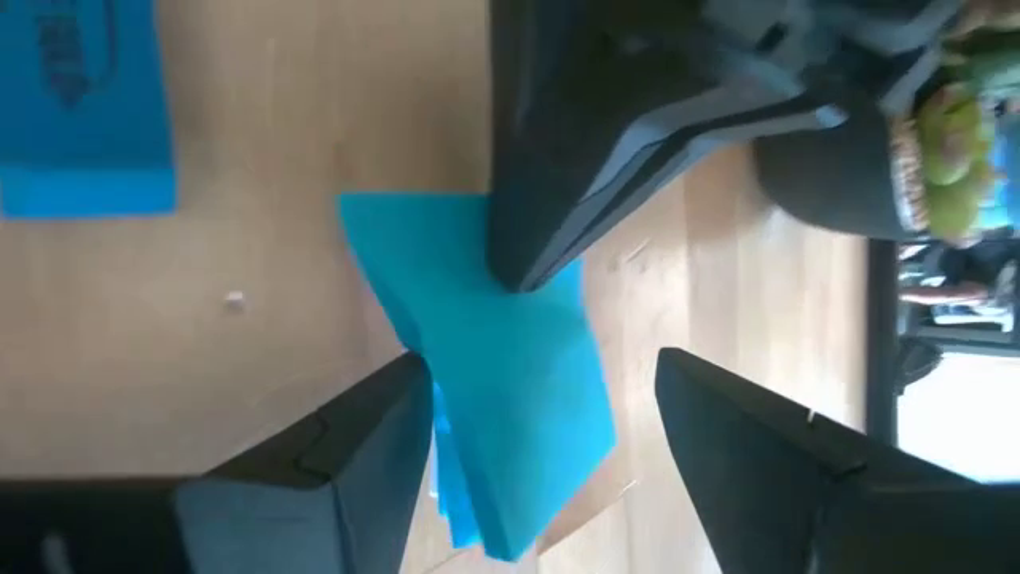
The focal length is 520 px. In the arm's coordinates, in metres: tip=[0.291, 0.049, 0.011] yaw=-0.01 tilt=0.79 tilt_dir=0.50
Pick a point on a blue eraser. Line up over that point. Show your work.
Blue eraser: at (86, 150)
Where the gripper would land: (499, 363)
Error right in the picture: about -0.077 m
Error up in the picture: about 0.036 m
Picture right, in the arm's axes = (cos(yaw), sin(yaw)) = (cos(-0.01), sin(-0.01)) = (1.000, -0.010)
Picture up, in the arm's axes = (-sin(yaw), cos(yaw)) = (0.010, 1.000)
Move = error right * picture right + error up * picture up = -0.077 * (1.000, -0.010) + 0.036 * (0.010, 1.000) = (-0.077, 0.037) m
New position = tip + move = (0.291, 0.049) + (-0.077, 0.037) = (0.214, 0.086) m
Length of the move = sqrt((-0.077)^2 + 0.037^2) = 0.085 m
Already lined up (within 0.02 m)? 0.085 >= 0.02, so no
